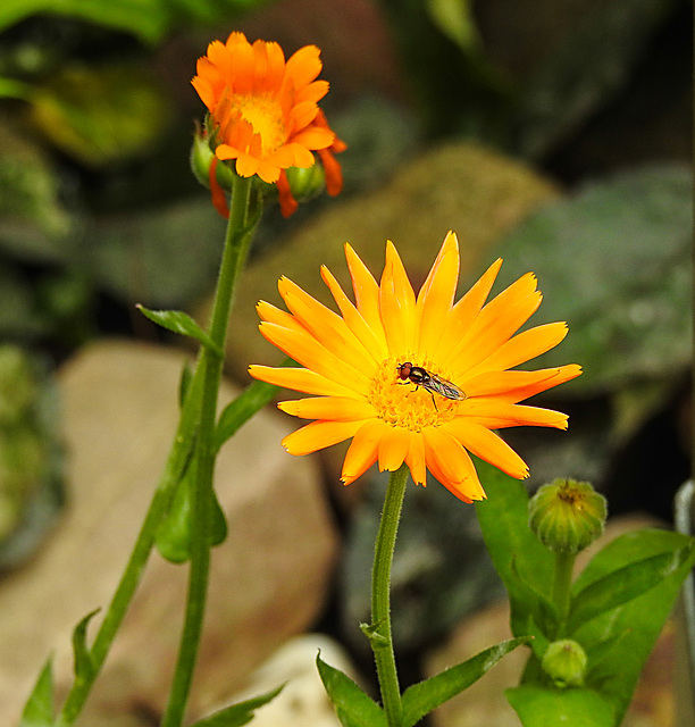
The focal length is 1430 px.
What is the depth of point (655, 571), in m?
0.207
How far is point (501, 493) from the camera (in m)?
0.225
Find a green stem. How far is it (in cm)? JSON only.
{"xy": [384, 596], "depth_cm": 19.2}
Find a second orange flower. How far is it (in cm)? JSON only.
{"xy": [267, 110], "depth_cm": 20.0}
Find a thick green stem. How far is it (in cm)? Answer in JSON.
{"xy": [137, 557], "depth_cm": 22.0}
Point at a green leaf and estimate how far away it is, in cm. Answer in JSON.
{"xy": [512, 544], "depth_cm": 22.5}
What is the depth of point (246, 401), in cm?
22.3
